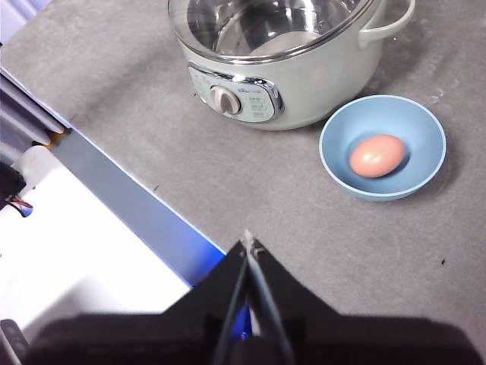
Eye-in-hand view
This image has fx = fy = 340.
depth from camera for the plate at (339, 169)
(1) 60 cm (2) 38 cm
2
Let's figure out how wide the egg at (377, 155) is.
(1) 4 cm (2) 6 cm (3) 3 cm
2
